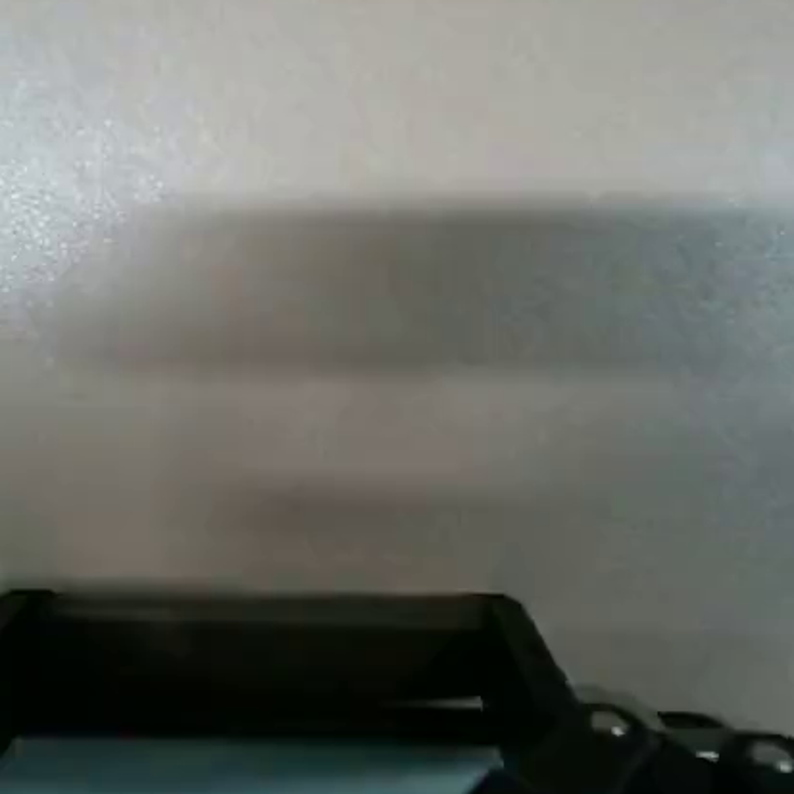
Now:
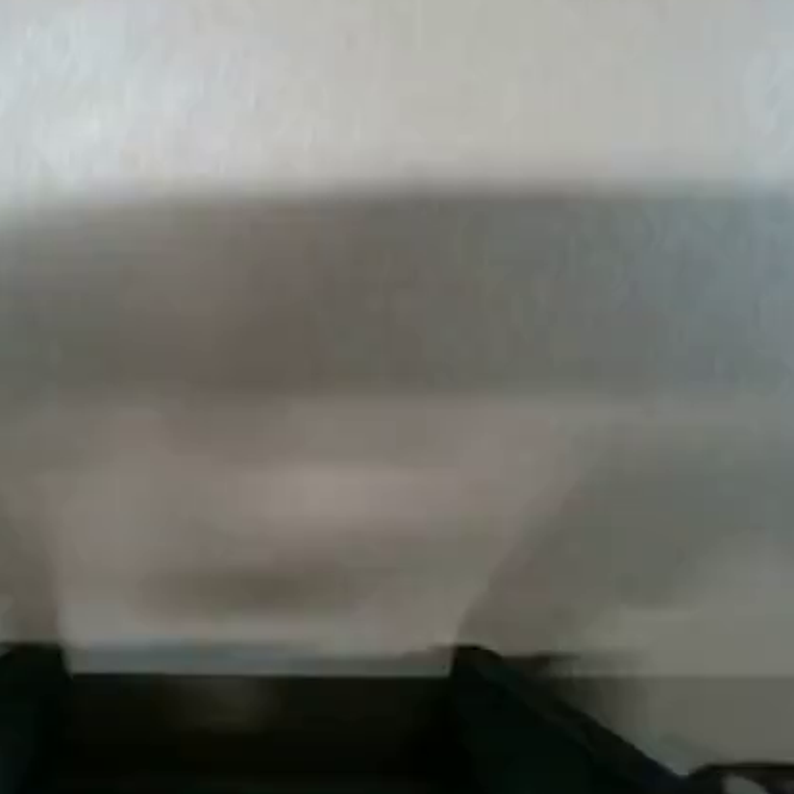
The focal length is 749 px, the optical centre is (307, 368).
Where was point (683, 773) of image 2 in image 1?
on the gripper
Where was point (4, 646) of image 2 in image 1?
on the gripper
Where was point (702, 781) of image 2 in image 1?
on the gripper
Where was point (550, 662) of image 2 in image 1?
on the gripper
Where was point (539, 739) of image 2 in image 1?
on the gripper
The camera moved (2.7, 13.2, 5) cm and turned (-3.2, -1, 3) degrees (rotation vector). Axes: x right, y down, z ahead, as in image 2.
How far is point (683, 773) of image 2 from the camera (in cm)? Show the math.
In image 1: it moves with the camera, so can't triangulate
Estimated depth ≈ 9.3 cm
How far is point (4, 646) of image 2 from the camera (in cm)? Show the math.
In image 1: it moves with the camera, so can't triangulate
Estimated depth ≈ 13.0 cm
